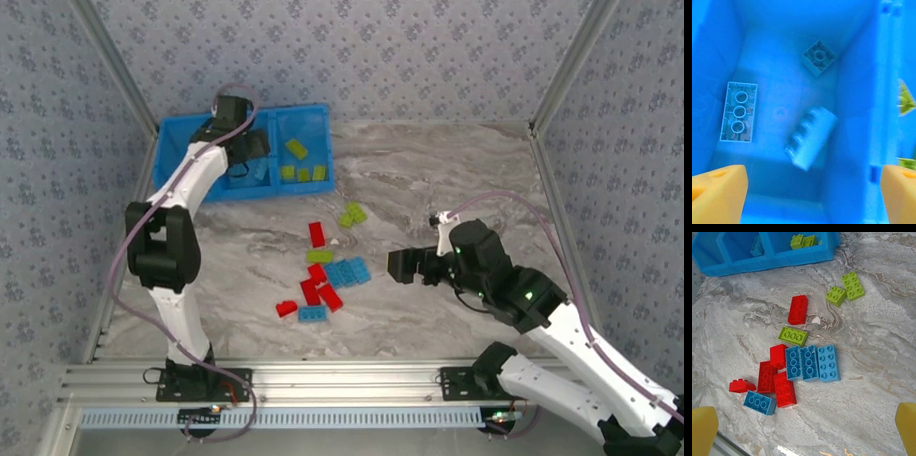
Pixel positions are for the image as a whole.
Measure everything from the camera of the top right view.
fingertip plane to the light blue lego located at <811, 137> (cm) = 10.6
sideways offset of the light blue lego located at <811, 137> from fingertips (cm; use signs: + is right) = -0.2
